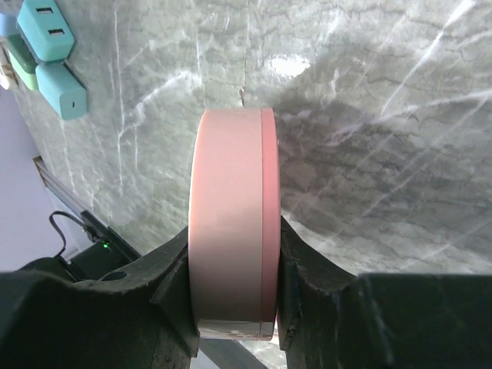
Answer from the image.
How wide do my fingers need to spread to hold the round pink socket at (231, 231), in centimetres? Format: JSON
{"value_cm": 2.8}
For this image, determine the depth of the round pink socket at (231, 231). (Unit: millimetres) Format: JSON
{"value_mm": 90}
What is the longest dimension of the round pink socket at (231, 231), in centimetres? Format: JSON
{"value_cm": 8.5}
